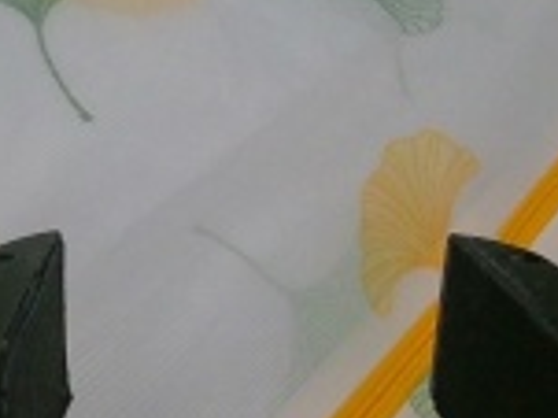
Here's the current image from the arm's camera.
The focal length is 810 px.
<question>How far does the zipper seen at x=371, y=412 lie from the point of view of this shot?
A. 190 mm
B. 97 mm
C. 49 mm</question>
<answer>A</answer>
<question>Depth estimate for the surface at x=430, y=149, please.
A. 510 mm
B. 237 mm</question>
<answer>B</answer>
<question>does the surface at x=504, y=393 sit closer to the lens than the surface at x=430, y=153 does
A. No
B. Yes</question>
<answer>B</answer>
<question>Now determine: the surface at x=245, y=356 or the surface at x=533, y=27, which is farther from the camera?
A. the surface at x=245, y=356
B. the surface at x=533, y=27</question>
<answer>B</answer>
